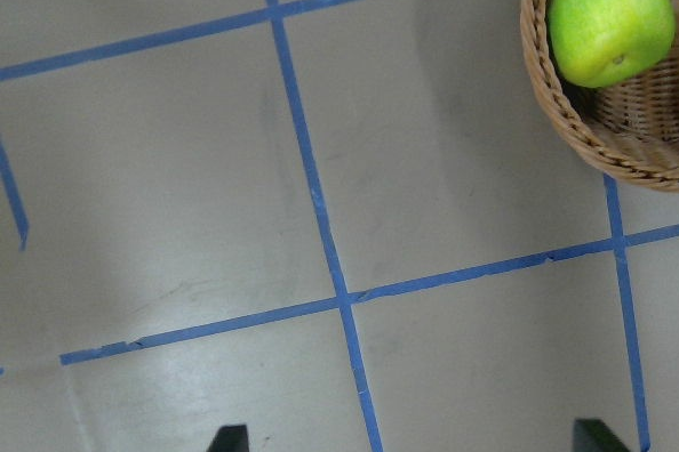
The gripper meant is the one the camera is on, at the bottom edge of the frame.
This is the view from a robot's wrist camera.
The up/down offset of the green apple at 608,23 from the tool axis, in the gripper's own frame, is 0.178 metres up.
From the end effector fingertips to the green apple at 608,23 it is 0.308 metres.
